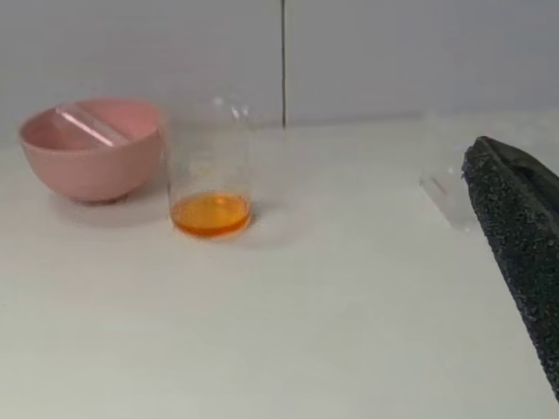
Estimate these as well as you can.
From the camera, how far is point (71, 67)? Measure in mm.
Point (71, 67) sits about 708 mm away.
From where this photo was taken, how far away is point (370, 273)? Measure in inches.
20.3 in, roughly.
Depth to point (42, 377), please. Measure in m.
0.412 m.
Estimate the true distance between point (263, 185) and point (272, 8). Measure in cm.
21.7 cm
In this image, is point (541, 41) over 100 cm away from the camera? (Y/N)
N.
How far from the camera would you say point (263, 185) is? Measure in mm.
639 mm from the camera.
